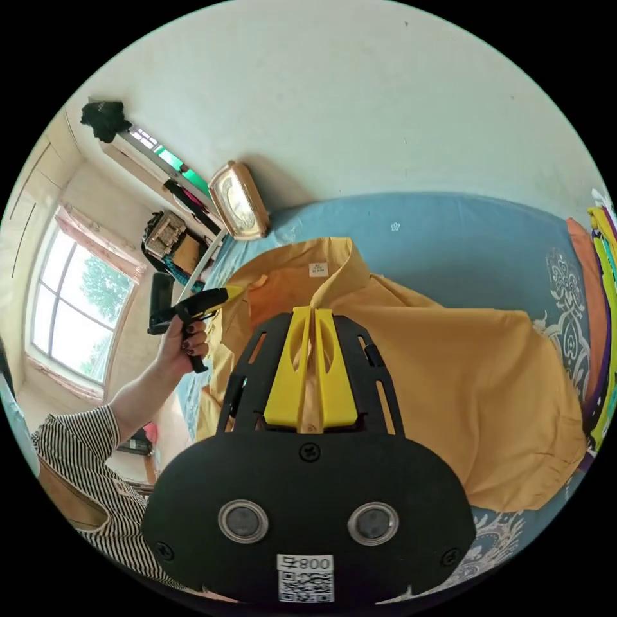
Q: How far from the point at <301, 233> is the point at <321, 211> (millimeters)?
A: 108
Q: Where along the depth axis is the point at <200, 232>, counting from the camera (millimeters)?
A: 1808
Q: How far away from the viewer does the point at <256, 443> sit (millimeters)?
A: 46
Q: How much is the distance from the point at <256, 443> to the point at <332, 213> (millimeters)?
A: 598
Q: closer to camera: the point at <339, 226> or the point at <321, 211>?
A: point at <339, 226>
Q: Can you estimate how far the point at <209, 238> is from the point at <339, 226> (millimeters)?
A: 2109
